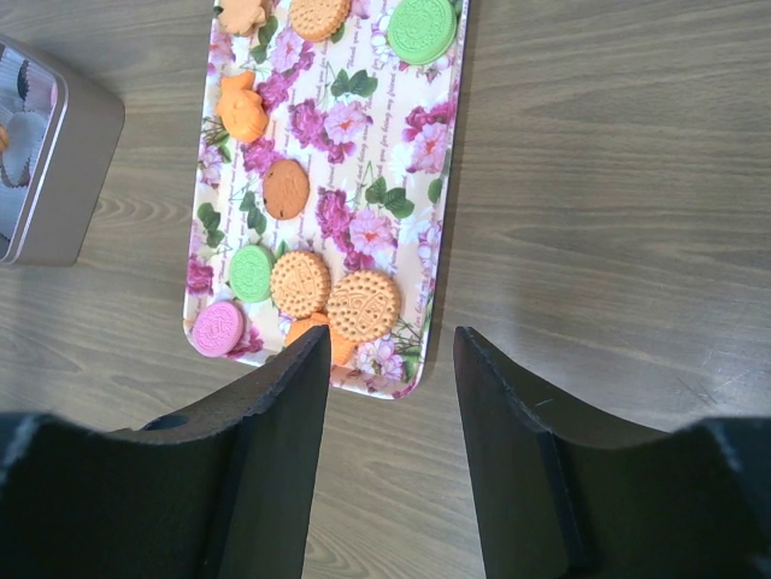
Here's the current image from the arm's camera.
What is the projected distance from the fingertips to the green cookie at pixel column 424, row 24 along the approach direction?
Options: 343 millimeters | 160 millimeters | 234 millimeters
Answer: 234 millimeters
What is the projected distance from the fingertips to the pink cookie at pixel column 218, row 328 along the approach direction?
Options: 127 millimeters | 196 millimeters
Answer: 127 millimeters
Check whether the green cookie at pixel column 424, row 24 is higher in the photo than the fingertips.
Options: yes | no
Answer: yes
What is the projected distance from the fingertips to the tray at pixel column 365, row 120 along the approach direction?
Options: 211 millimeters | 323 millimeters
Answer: 211 millimeters
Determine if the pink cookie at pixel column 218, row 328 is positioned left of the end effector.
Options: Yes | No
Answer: Yes
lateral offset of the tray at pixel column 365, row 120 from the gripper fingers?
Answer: 16 millimeters to the left
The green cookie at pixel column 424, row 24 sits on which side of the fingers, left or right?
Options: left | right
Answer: right
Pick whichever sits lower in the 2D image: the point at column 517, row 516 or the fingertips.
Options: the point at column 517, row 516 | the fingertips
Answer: the point at column 517, row 516
